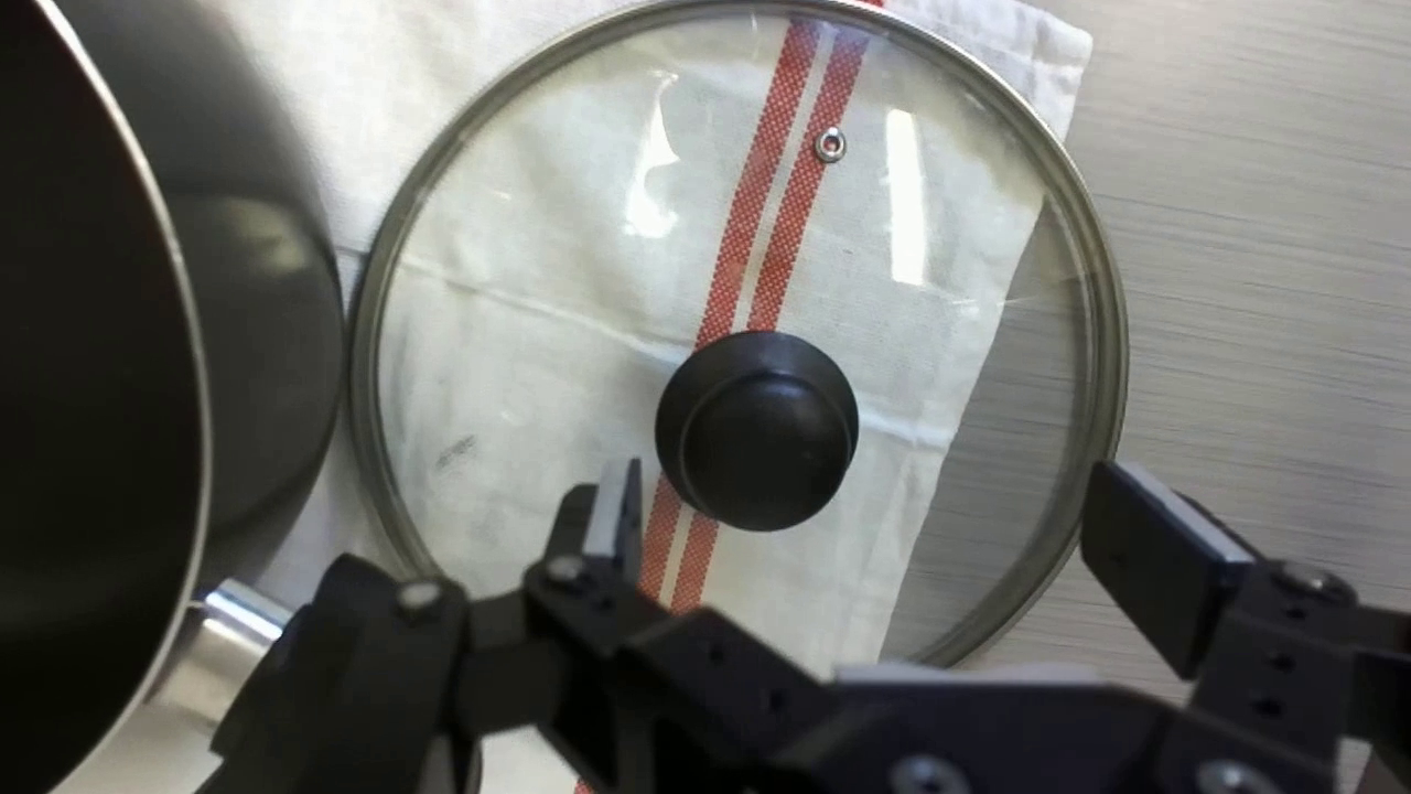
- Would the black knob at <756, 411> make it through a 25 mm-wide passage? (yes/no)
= no
